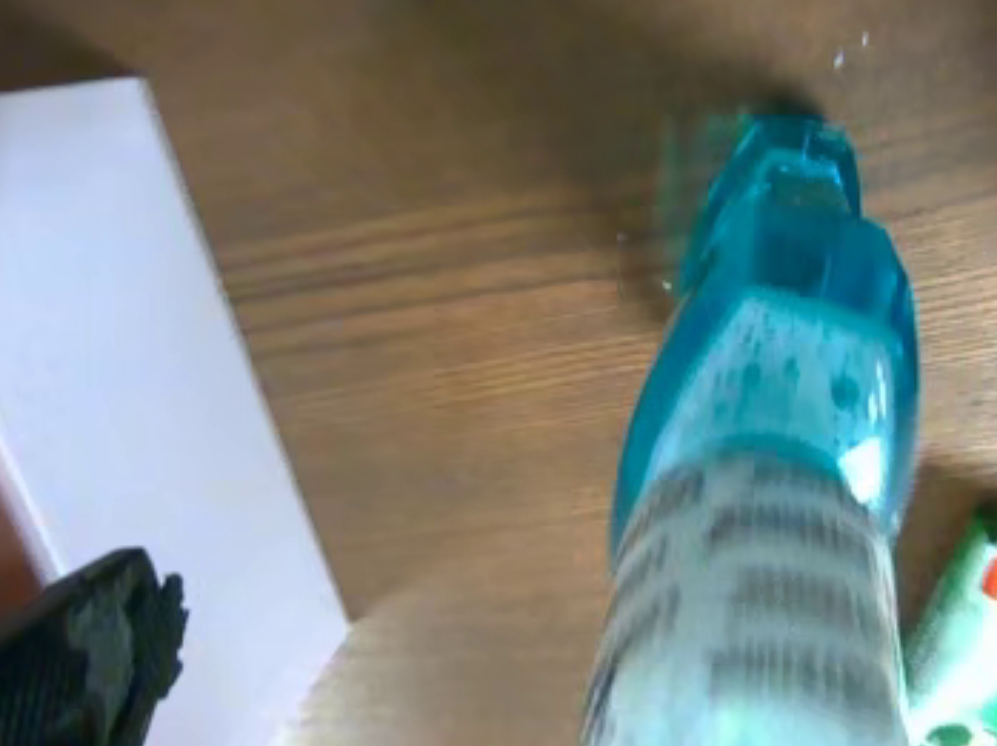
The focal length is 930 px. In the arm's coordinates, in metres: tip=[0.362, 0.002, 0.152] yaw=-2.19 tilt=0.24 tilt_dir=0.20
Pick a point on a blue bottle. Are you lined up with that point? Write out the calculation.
Blue bottle: pixel (747, 678)
Where the gripper would land: (606, 600)
Error right in the picture ~ 0.015 m
Error up in the picture ~ 0.002 m
Picture right, in the arm's axes = (cos(yaw), sin(yaw)) = (cos(-2.19), sin(-2.19)) = (-0.580, -0.814)
Picture up, in the arm's axes = (-sin(yaw), cos(yaw)) = (0.814, -0.580)
Move = error right * picture right + error up * picture up = 0.015 * (-0.580, -0.814) + 0.002 * (0.814, -0.580) = (-0.007, -0.013) m
Target = tip + move = (0.362, 0.002) + (-0.007, -0.013) = (0.355, -0.011) m
Distance to move = sqrt((-0.007)**2 + (-0.013)**2) = 0.015 m
Lined up (within 0.02 m)? 0.015 < 0.02, so yes
